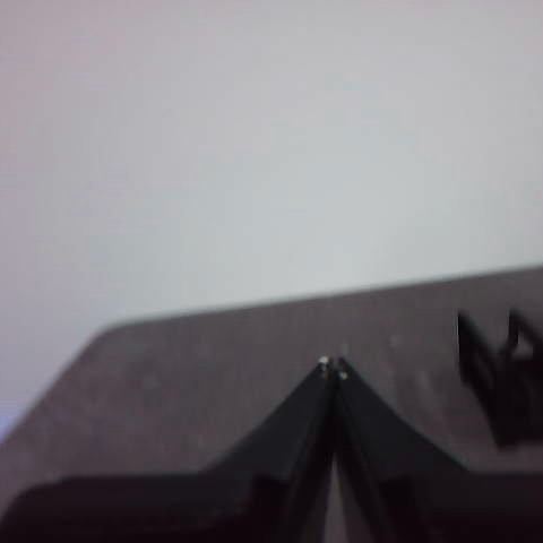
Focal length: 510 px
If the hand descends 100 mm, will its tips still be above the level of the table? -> yes
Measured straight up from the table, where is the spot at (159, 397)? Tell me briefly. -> Measured up from the table, the spot at (159, 397) is at 0 mm.
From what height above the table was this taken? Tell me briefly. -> The camera is 305 mm above the table.
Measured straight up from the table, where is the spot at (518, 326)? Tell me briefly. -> Relative to the table, the height of the spot at (518, 326) is 65 mm.
